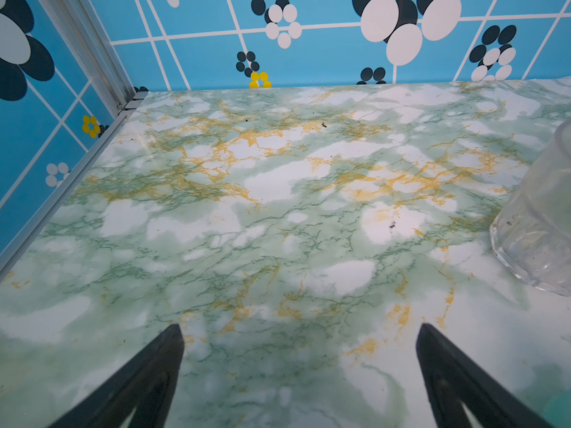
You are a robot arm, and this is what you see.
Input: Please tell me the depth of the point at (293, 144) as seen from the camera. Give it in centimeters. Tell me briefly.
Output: The point at (293, 144) sits 28.5 centimeters from the camera.
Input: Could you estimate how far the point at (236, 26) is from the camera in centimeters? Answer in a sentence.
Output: From where the picture was taken, the point at (236, 26) is about 35.0 centimeters away.
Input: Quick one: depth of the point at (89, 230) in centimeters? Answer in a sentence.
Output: The picture puts the point at (89, 230) at a depth of 23.0 centimeters.
